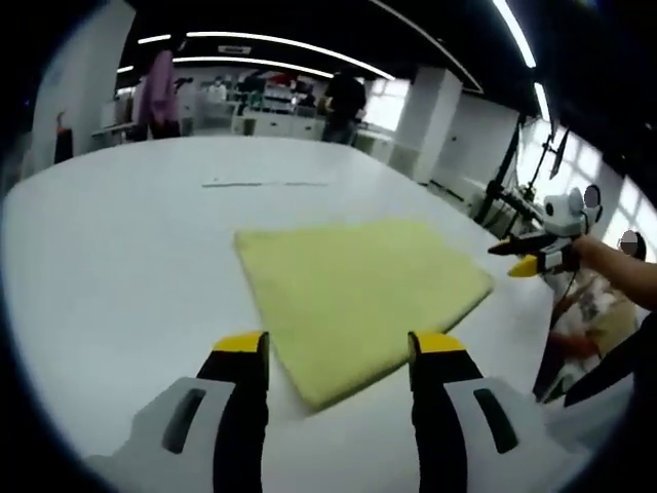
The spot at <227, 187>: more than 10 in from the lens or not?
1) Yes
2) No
1)
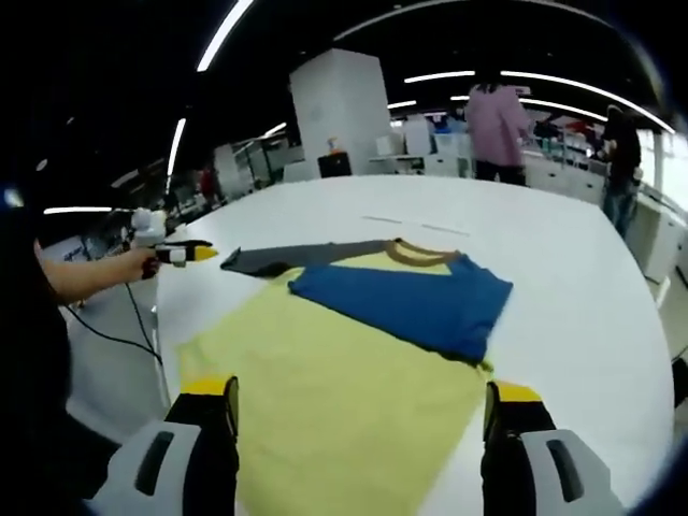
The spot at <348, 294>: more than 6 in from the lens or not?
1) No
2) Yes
2)
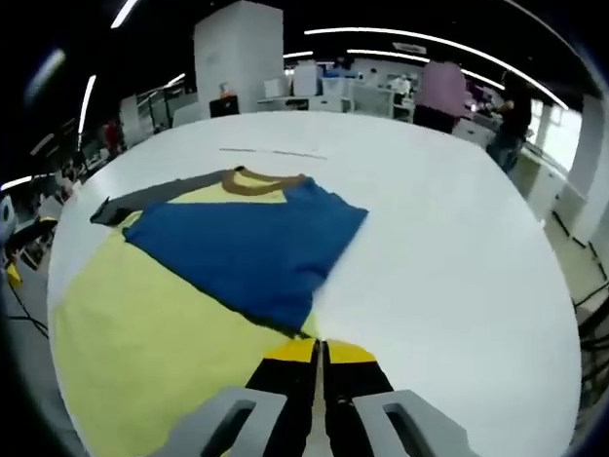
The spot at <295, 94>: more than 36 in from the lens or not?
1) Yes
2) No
1)
